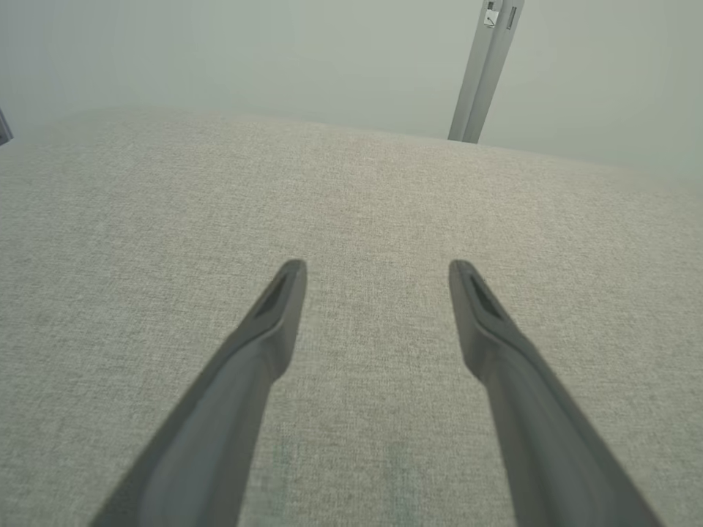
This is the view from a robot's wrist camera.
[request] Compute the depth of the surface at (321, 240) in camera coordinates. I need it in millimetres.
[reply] 247 millimetres.
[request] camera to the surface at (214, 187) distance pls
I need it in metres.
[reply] 0.287 metres.
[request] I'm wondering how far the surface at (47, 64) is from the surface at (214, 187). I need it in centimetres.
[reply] 71.5 centimetres.
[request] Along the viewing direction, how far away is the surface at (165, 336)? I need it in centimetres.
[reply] 18.8 centimetres.
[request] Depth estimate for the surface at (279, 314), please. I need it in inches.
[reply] 3.3 inches.
